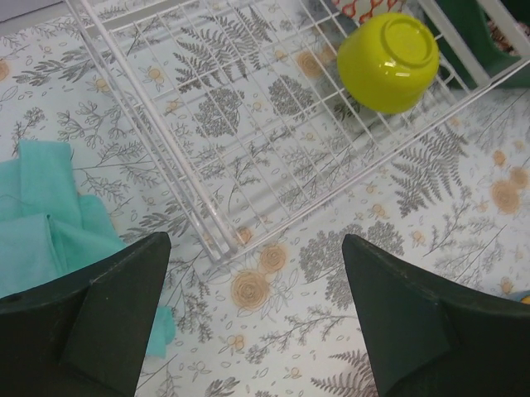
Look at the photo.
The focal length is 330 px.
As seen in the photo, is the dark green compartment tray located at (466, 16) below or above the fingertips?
above
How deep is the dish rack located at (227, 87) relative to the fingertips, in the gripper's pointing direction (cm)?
26.6 cm
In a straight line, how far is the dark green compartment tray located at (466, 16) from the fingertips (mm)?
424 mm
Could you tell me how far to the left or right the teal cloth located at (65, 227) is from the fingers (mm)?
158 mm to the left
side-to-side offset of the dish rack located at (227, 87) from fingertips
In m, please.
0.037 m to the left
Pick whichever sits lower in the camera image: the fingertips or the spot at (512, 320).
the spot at (512, 320)
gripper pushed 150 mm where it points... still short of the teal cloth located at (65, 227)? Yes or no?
no
